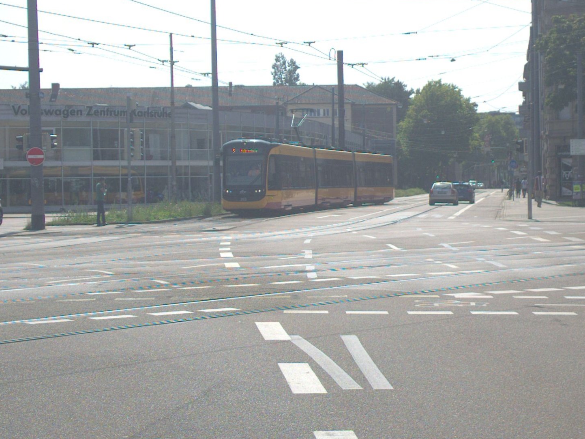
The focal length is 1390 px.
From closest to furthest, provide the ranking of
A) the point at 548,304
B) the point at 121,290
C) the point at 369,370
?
the point at 369,370, the point at 548,304, the point at 121,290

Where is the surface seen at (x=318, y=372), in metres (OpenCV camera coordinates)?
(0.21, 1.21, 11.11)

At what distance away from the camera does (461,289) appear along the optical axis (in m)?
18.1

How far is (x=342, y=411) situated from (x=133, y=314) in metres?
6.40

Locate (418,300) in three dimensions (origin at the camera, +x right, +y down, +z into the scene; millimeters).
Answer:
(1540, 976, 16982)

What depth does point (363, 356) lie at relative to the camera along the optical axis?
39.0ft

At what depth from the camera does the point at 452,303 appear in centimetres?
1644

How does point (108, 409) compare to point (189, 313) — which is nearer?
point (108, 409)

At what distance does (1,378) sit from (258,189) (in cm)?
5005

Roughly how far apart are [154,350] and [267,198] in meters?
48.3

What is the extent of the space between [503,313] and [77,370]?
19.6 feet

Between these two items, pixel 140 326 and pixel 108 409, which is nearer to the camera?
pixel 108 409

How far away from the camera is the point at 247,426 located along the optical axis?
29.1ft

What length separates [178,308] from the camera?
1602 cm

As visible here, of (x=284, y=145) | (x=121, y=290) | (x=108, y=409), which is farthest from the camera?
(x=284, y=145)

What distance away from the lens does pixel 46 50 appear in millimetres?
46258

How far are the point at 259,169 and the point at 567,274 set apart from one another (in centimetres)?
4194

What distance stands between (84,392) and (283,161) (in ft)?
170

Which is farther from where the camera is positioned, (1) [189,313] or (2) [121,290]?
(2) [121,290]

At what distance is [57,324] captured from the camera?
567 inches

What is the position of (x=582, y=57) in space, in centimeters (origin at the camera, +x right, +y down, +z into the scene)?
(1531, -846, 7306)

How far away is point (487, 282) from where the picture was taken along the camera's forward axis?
1935 cm

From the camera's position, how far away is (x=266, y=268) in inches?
903
